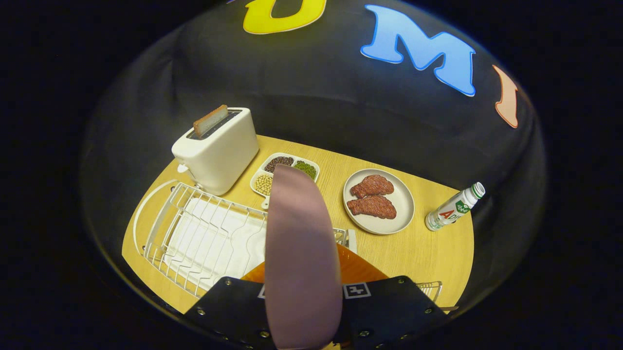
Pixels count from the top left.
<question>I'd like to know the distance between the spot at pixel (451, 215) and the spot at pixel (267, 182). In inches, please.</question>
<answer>About 18.1 in.</answer>
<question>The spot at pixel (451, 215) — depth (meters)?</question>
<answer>Estimated at 0.263 m.</answer>
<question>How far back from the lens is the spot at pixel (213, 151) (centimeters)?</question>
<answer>27.1 cm or so.</answer>
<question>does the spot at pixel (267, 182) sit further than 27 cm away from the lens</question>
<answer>yes</answer>
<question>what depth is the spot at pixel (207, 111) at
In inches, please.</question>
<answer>20.6 in, roughly.</answer>
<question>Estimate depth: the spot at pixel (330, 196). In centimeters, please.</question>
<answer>Close to 38.5 cm.</answer>
